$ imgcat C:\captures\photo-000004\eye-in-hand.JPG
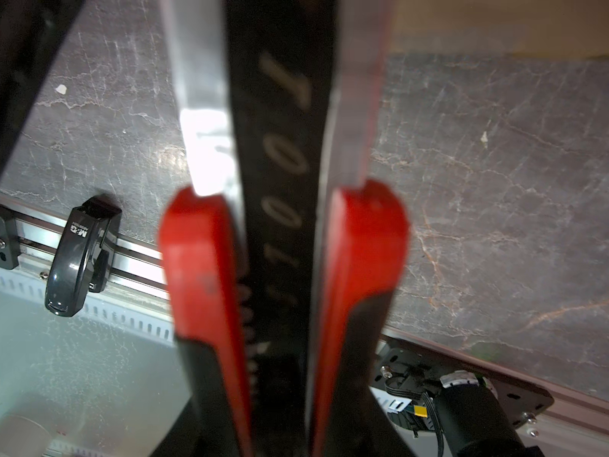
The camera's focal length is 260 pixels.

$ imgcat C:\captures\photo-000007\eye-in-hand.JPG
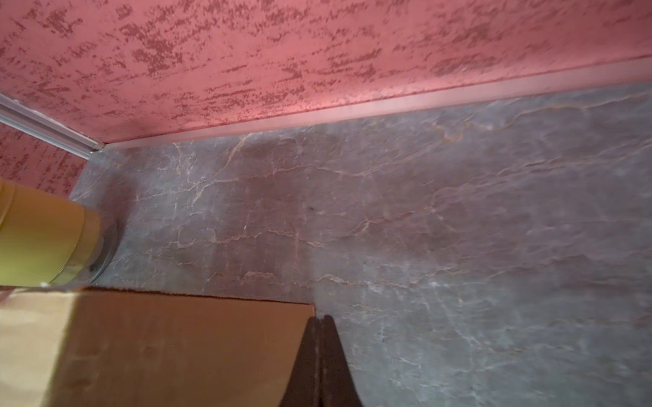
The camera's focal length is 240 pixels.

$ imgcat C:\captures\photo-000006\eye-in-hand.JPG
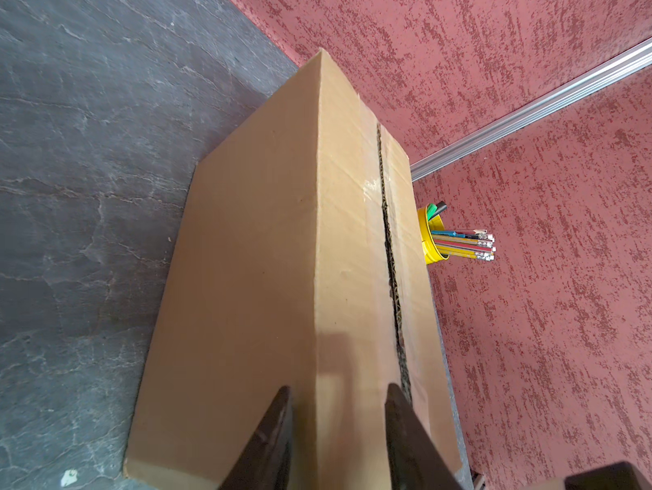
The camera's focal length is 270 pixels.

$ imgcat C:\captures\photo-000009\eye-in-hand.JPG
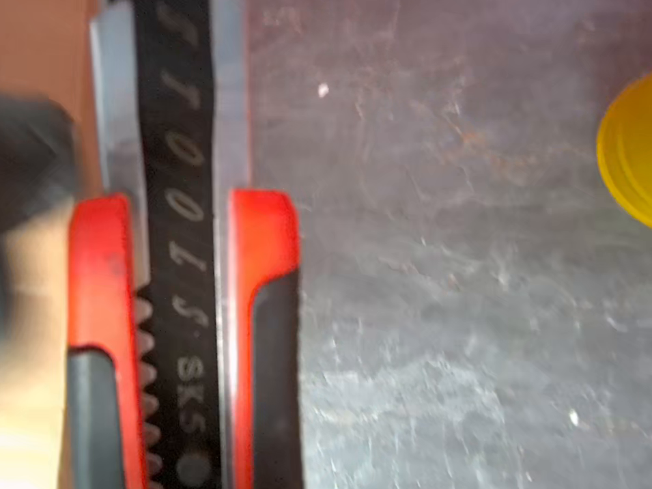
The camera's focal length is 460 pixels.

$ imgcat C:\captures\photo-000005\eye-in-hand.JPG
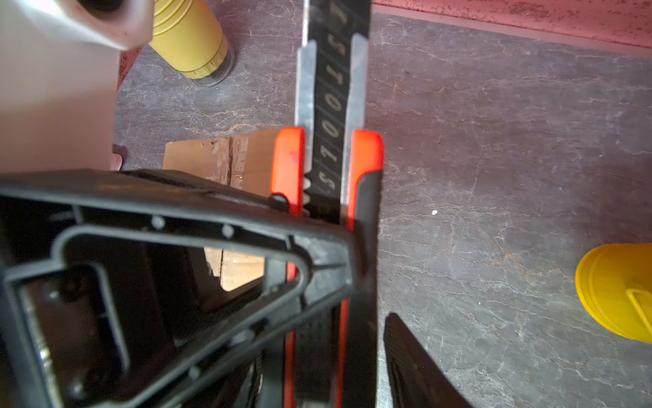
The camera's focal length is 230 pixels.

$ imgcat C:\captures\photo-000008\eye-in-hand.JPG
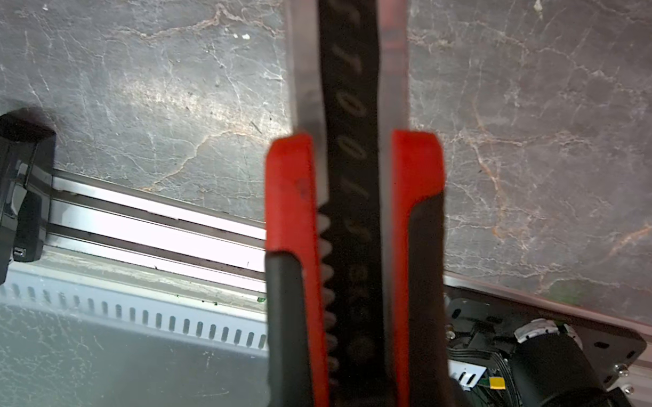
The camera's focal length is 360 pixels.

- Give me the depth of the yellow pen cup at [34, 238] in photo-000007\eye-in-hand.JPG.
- The yellow pen cup at [34, 238] in photo-000007\eye-in-hand.JPG sits about 10.4 inches away.
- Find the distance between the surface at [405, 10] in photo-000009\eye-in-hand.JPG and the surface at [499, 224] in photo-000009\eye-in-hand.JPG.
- Just about 5.6 inches.
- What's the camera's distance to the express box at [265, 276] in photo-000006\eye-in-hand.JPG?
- About 5.2 inches.
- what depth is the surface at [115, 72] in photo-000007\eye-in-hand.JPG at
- 11.6 inches from the camera.
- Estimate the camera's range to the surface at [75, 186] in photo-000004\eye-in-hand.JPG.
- Somewhere near 8.4 inches.
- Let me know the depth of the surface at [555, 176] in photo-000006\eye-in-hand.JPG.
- About 23.7 inches from the camera.
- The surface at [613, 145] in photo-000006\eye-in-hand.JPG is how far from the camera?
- It's roughly 21.4 inches from the lens.
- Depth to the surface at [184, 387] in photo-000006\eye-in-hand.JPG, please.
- It's roughly 6.1 inches from the lens.
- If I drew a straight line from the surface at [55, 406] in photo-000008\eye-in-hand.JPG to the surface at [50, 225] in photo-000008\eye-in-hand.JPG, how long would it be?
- Around 8.0 inches, point to point.
